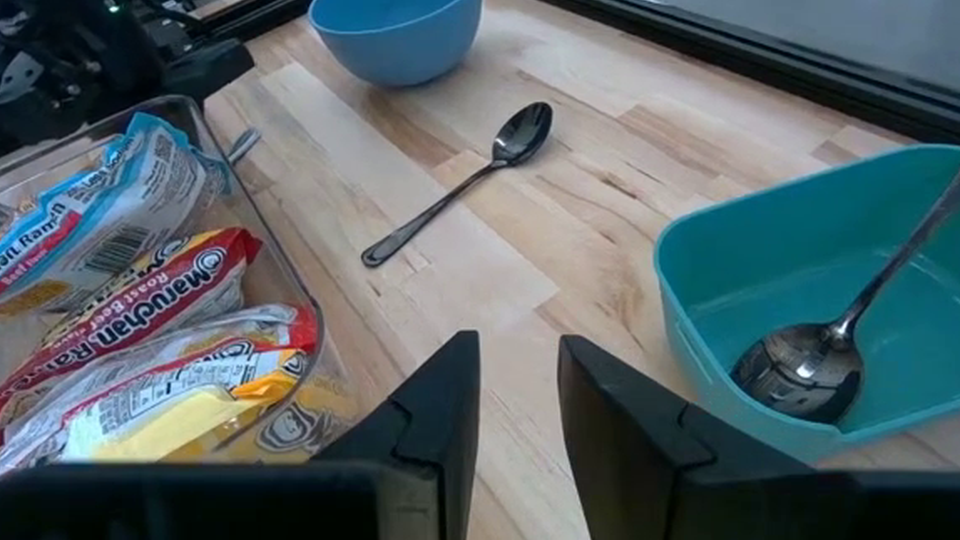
lateral gap from the jaws to the teal tub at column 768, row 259 (centimeters):
right by 14
the metal spoon at column 524, row 132 L/R of the jaws:
right
forward gap from fingertips along the gripper's axis to the metal spoon at column 524, row 132 (centimeters):
29
